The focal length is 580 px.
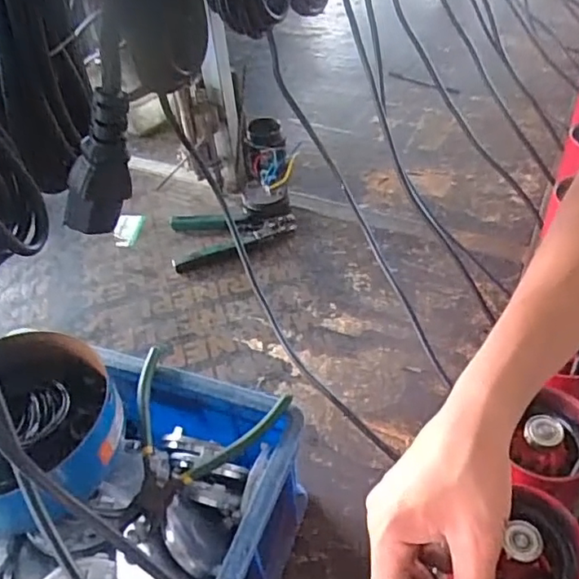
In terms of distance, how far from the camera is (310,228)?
85.5 centimetres

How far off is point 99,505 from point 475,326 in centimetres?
47.5

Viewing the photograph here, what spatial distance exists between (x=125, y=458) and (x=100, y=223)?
0.941ft

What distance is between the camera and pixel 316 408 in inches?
24.97

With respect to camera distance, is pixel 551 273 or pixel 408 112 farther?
pixel 408 112

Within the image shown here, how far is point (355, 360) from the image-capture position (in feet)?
2.216

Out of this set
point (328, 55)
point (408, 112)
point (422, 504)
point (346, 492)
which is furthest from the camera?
point (328, 55)

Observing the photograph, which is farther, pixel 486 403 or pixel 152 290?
pixel 152 290

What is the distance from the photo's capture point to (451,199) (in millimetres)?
889

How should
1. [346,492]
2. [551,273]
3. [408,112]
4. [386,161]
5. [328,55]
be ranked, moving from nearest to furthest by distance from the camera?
[551,273] → [346,492] → [386,161] → [408,112] → [328,55]

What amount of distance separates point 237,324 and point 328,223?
23.2 cm

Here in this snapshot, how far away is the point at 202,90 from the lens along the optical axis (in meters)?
0.799

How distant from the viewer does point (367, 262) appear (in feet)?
2.609

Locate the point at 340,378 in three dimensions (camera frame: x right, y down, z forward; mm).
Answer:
(59, 103, 661)

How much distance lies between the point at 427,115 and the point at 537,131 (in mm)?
199

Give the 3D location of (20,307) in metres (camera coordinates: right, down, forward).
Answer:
(-0.357, 0.023, 0.772)

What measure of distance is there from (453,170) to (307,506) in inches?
24.68

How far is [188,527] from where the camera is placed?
434 millimetres

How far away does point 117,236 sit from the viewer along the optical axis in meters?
0.868

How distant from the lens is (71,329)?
0.757m

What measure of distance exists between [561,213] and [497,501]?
188mm

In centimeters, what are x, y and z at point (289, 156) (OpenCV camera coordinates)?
(-0.1, -21.4, 92.4)

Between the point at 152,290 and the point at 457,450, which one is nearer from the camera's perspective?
the point at 457,450
